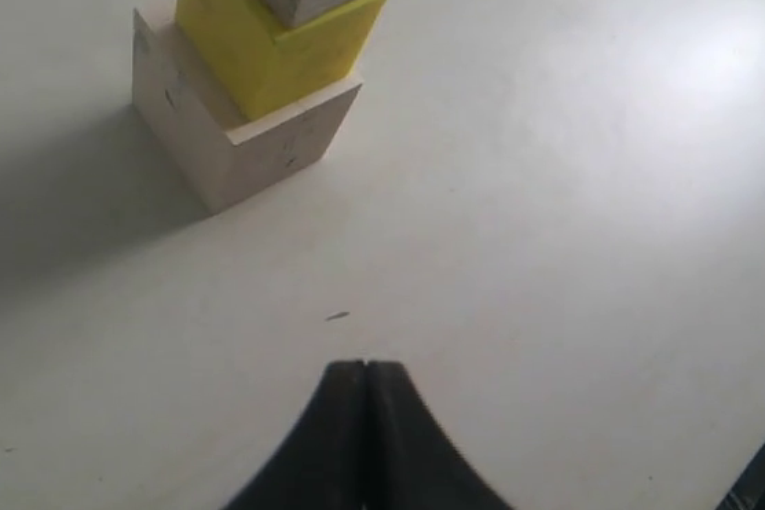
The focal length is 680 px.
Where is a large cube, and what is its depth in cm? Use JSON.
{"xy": [267, 63], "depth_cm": 27.0}
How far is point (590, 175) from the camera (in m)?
0.467
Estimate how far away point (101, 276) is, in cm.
33.7
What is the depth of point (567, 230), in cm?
44.2
